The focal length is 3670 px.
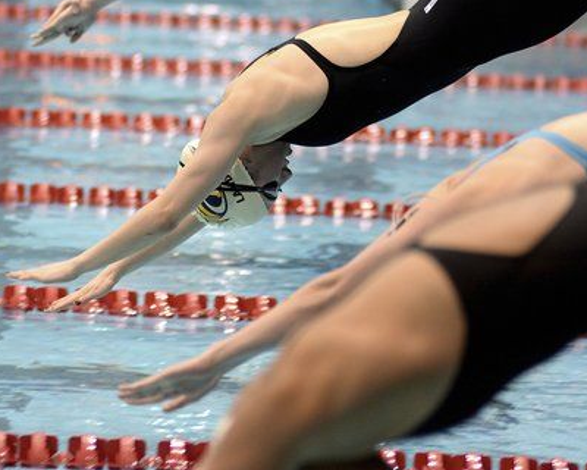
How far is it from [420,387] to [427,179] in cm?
974

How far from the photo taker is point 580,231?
4.11 meters

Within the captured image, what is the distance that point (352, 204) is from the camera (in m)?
12.6

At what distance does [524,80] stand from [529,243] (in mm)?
13002

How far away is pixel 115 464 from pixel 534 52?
10.7 metres

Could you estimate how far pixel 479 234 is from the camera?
13.4ft

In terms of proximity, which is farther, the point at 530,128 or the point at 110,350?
the point at 530,128

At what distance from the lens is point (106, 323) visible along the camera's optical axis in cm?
1022

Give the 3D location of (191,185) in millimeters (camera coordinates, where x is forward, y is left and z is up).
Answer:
(8286, 230, 111)

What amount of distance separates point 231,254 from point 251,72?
289cm

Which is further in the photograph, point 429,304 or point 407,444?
point 407,444

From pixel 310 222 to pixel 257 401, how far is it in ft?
28.5

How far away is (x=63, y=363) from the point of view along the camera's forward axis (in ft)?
31.0

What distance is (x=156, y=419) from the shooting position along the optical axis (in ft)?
28.4

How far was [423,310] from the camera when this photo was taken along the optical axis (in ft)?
12.6

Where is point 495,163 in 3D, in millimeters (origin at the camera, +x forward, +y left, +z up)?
(6311, -347, 122)

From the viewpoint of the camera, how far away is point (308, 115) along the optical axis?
350 inches

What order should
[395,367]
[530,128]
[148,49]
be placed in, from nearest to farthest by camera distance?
[395,367] → [530,128] → [148,49]

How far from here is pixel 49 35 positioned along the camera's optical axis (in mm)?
9164

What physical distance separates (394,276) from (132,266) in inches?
189

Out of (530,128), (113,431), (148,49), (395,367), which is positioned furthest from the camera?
(148,49)

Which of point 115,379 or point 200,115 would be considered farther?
point 200,115

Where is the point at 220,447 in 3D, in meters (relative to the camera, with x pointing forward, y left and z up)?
(3.77, 0.07, -0.22)
